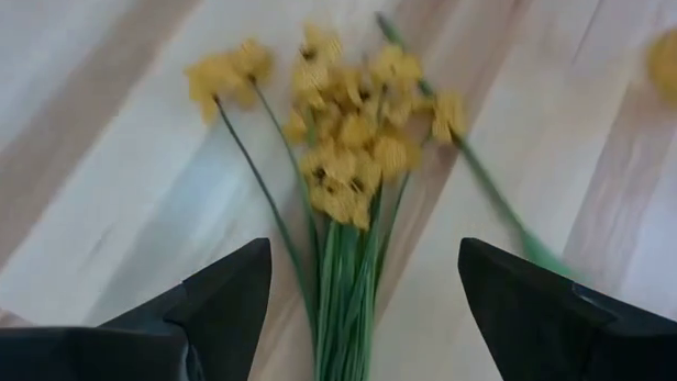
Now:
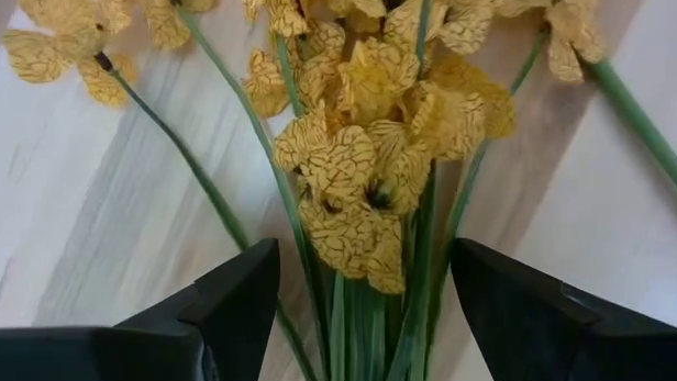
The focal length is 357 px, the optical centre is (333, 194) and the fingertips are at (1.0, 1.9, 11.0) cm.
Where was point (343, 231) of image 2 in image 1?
[342, 200]
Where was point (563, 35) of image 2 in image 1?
[443, 119]
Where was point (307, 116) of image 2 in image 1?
[321, 145]
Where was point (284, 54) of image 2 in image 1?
[311, 116]
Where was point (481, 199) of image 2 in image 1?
[404, 208]
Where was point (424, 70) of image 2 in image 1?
[379, 132]
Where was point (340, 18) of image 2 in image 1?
[339, 102]
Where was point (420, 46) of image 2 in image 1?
[378, 119]
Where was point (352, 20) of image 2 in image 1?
[344, 103]
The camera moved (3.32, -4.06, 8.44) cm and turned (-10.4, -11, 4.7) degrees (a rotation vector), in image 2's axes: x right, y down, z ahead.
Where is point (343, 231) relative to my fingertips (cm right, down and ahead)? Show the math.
In image 1: (342, 200)
Lens distortion: small
With the camera's turn undone = (342, 200) rotated by (10.4, 11, -4.7) degrees = (410, 130)
Parallax in y = 130 - 231 = -101 px
Pixels from centre = 130 - 194 = -64 px
Depth = (focal length × move down - pixels from centre × move ahead) / parallax = (357 × (-4.06) - (-64) × 8.44) / (-101) = (-1449.42 - (-540.16)) / (-101) = -909.26 / (-101) = 9.0 cm
Right of the camera = (x - centre x) × depth / focal length = (343 - 333) × 9.0 / 357 = 0.3 cm
Down from the camera = (y - centre y) × depth / focal length = (231 - 194) × 9.0 / 357 = 0.9 cm
From the fingertips = (right, down, depth) - fingertips = (0.3, 0.9, 9.0) - (1.0, 1.9, 11.0) = (-0.7, -1.0, -2.0) cm
Would the fingertips close on that exact spot? maybe
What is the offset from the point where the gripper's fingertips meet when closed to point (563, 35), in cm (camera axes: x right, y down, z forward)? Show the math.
In image 1: (443, 119)
Lens distortion: small
With the camera's turn undone = (443, 119) rotated by (10.4, 11, -4.7) degrees = (523, 24)
Parallax in x = 523 - 563 = -40 px
Pixels from centre = 523 - 333 = 190 px
Depth = (focal length × move right - pixels from centre × move ahead) / parallax = (357 × 3.32 - 190 × 8.44) / (-40) = (1185.24 - 1603.6) / (-40) = -418.36 / (-40) = 10.5 cm
Right of the camera = (x - centre x) × depth / focal length = (563 - 333) × 10.5 / 357 = 6.8 cm
Down from the camera = (y - centre y) × depth / focal length = (35 - 194) × 10.5 / 357 = -4.7 cm
From the fingertips = (right, down, depth) - fingertips = (6.8, -4.7, 10.5) - (1.0, 1.9, 11.0) = (5.8, -6.6, -0.5) cm
Would the fingertips close on that exact spot? no
